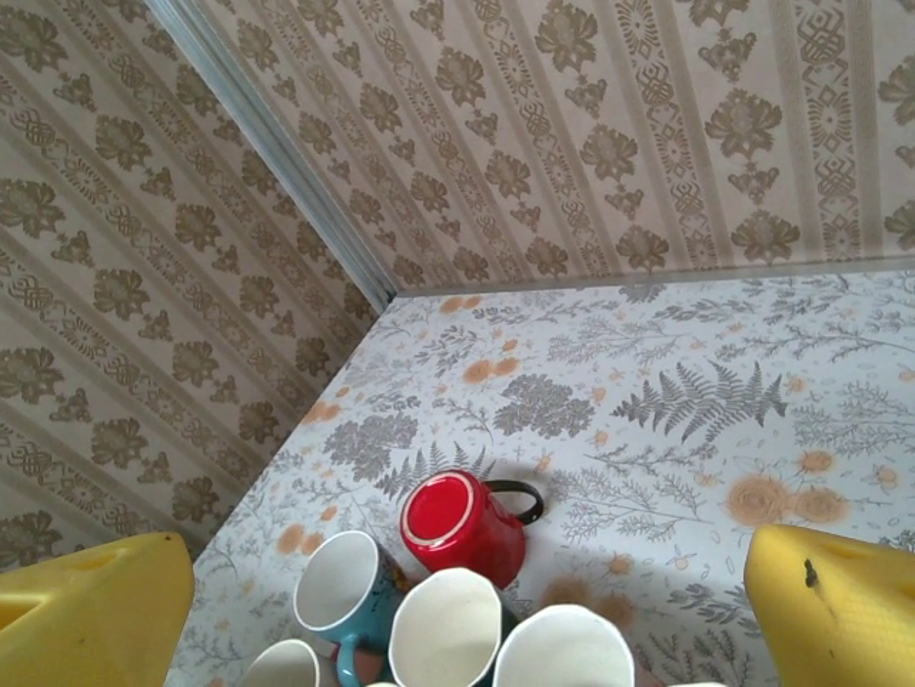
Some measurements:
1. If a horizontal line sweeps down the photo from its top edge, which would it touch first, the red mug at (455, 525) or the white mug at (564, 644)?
The red mug
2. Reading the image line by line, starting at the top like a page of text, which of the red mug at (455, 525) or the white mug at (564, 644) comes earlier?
The red mug
